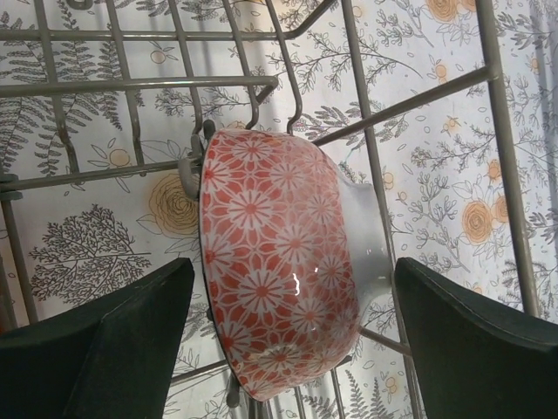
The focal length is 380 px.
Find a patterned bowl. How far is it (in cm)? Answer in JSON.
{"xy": [296, 261], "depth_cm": 11.7}
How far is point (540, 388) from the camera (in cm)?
6.1
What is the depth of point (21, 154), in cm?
19.6
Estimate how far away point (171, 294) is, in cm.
12.1
